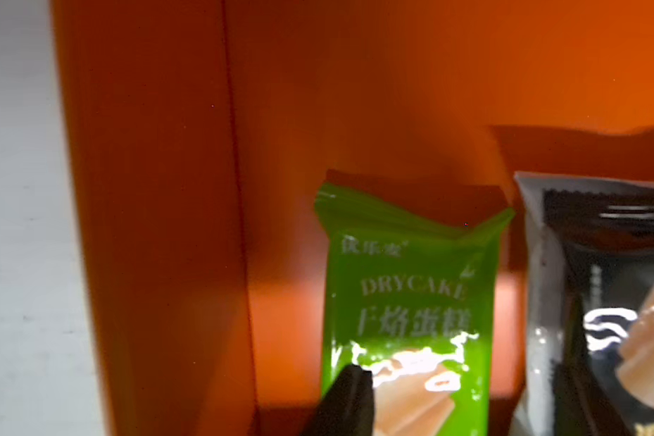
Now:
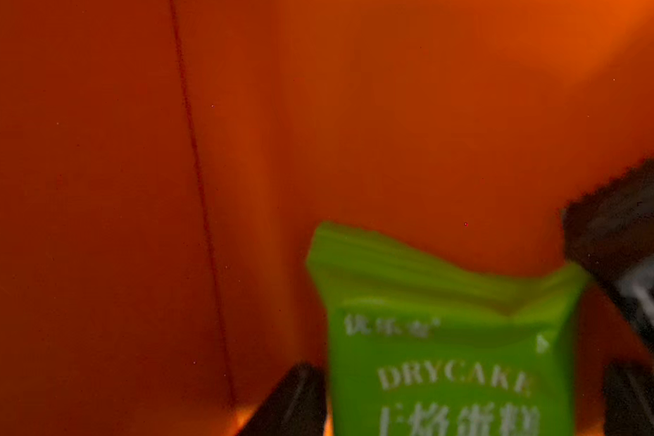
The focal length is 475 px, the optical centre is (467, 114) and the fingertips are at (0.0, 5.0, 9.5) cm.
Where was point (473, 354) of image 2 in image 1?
[427, 270]
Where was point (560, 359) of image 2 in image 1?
[486, 274]
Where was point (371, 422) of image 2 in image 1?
[353, 320]
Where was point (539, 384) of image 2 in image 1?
[471, 293]
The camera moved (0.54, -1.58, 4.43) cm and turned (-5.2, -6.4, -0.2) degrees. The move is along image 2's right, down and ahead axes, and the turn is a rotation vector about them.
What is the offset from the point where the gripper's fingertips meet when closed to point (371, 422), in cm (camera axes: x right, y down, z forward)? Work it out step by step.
Same point in image 1: (353, 320)
Lens distortion: small
With the camera's turn undone = (353, 320) rotated by (5.2, 6.4, 0.2) degrees = (410, 267)
Shift in y = 267 - 422 = -155 px
Pixels from centre = 267 - 114 = 153 px
Depth = (focal length * move down - pixels from centre * move ahead) / shift = (475 * (-1.58) - 153 * 4.43) / (-155) = (-750.5 - 677.79) / (-155) = -1428.29 / (-155) = 9.2 cm
Right of the camera ≈ -1.9 cm
Down from the camera ≈ 5.6 cm
Offset = (right, down, depth) - fingertips = (-1.9, 5.6, 9.2) - (0.0, 5.0, 9.5) = (-1.9, 0.6, -0.3) cm
Between the fingers? yes
